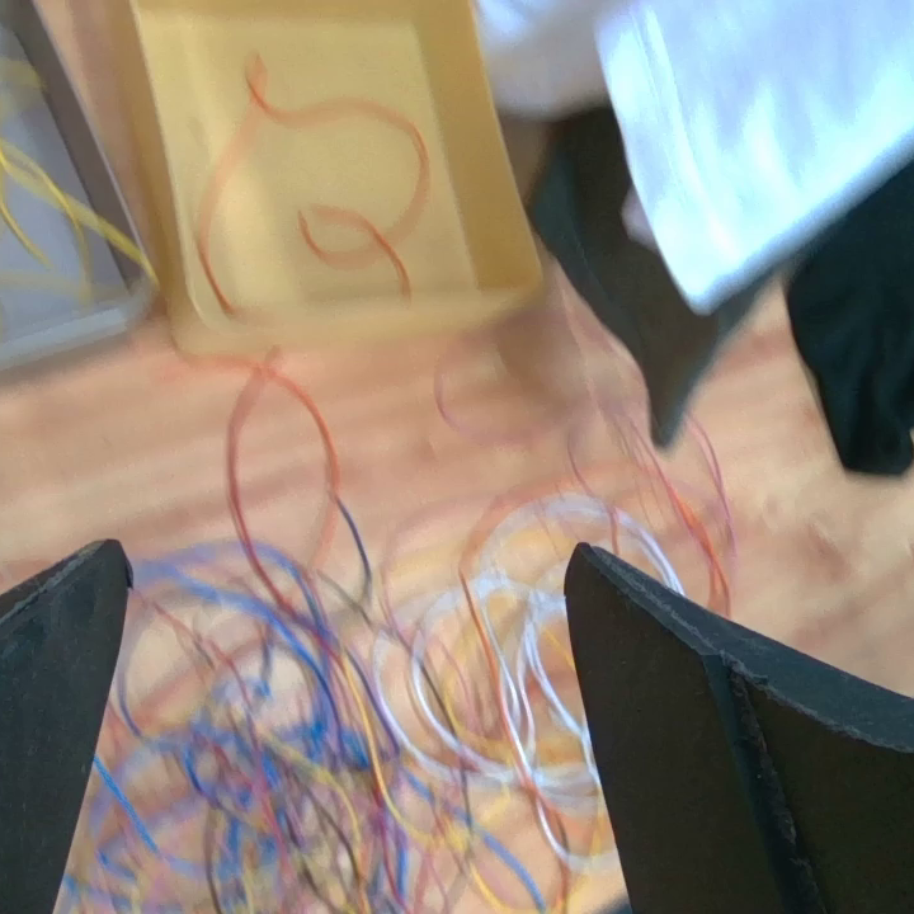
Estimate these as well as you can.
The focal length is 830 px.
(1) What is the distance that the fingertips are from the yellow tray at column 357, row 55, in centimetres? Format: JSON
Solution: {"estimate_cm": 41.3}
